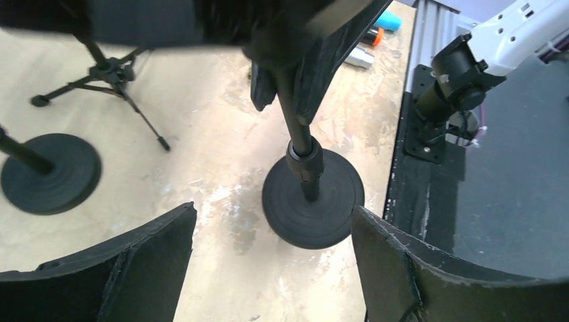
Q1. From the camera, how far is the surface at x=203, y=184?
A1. Approx. 40.9 centimetres.

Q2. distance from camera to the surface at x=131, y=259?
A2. Approx. 8.5 centimetres.

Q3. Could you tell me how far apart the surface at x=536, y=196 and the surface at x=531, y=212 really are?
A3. Approx. 3.5 centimetres.

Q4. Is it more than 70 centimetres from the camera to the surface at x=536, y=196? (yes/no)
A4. No.

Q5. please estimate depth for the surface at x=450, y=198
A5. Approx. 46.3 centimetres.

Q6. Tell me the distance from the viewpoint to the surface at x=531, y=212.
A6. Approx. 48.0 centimetres.

